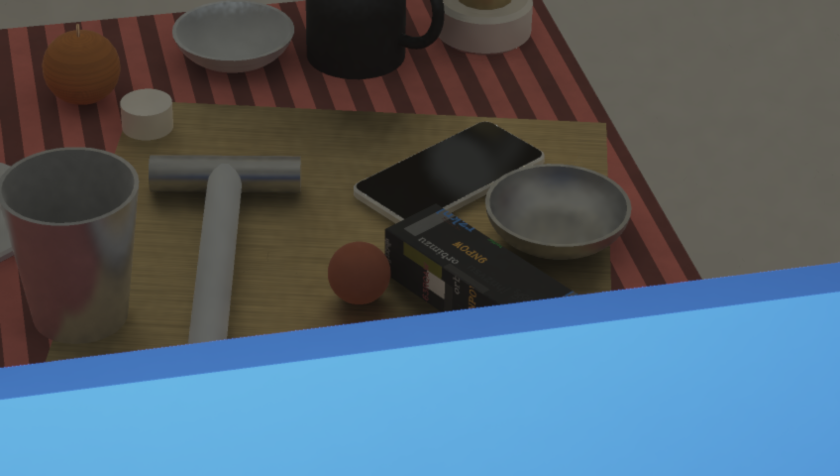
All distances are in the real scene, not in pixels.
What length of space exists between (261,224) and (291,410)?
629 millimetres

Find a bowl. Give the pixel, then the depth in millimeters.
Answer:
(233, 35), 1670 millimeters

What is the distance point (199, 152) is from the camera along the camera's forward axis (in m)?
1.534

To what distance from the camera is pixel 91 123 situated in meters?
1.565

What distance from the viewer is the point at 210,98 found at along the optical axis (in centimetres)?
159.8

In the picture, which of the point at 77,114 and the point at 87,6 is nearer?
the point at 77,114

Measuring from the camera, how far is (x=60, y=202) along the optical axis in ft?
4.455

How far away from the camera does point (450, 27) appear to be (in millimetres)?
1655

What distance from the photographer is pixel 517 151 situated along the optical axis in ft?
5.016

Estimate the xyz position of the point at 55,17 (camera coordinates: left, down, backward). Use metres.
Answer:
(0.620, -0.376, -3.459)

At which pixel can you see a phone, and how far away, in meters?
(447, 173), 1.503 meters

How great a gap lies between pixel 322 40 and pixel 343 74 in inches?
1.28

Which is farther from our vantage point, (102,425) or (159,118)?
(159,118)

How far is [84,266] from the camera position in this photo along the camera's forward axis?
1.297 m

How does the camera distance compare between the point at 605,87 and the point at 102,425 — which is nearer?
the point at 102,425

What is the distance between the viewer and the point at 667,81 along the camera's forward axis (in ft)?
10.908

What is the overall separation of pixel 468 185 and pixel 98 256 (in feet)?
1.024

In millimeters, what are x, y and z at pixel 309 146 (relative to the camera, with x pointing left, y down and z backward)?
(84, -70, -1544)

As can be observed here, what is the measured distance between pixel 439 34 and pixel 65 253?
1.440 ft
